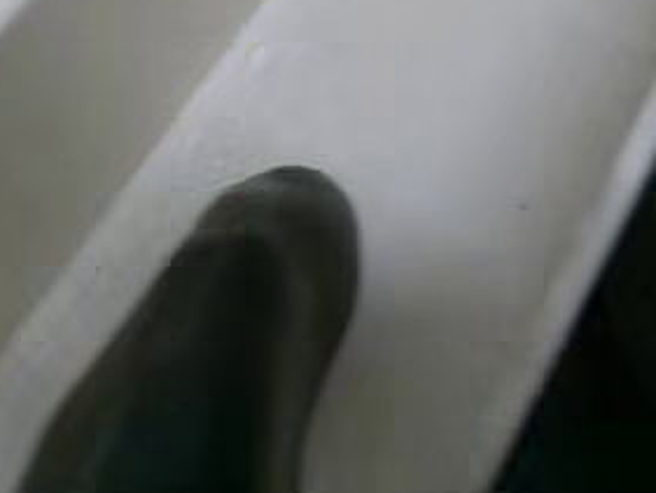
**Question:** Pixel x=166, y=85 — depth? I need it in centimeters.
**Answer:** Maybe 12.8 centimeters.

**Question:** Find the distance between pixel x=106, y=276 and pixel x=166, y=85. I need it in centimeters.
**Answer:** Looks like 2.7 centimeters.

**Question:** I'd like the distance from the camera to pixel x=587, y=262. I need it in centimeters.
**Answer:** 8.6 centimeters or so.

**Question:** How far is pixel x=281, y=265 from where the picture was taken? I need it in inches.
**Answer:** Close to 3.0 inches.

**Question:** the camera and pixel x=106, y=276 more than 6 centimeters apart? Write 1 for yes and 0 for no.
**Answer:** 1

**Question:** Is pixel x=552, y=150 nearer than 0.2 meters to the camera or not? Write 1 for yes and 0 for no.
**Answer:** 1

